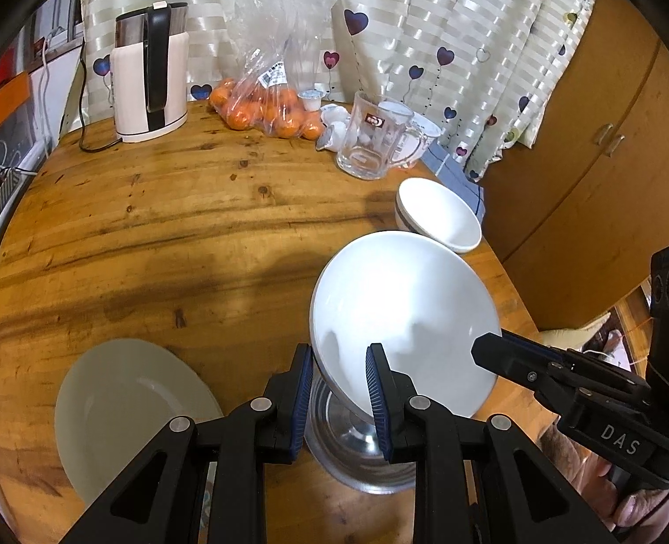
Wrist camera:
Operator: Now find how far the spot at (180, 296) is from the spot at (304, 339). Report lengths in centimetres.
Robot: about 12.0 cm
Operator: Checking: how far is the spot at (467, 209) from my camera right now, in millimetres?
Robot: about 313 mm
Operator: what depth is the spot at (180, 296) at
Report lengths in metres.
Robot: about 0.216 m
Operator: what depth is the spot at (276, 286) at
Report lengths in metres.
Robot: about 0.249 m
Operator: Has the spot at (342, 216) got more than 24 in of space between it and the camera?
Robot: no
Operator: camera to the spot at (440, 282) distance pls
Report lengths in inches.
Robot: about 6.4 in
